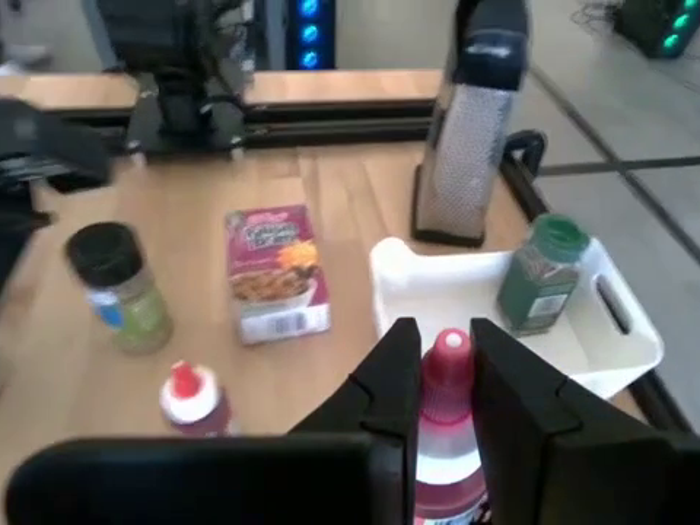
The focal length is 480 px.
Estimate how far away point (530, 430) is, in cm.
6.5
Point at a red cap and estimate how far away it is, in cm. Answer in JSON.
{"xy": [448, 365], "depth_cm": 9.2}
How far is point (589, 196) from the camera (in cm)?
199.5
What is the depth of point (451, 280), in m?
0.422
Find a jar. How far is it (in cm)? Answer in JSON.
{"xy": [104, 253], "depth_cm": 30.7}
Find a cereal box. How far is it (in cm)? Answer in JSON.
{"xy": [276, 271], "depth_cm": 39.3}
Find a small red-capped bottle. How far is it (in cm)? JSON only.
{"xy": [194, 401], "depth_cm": 25.7}
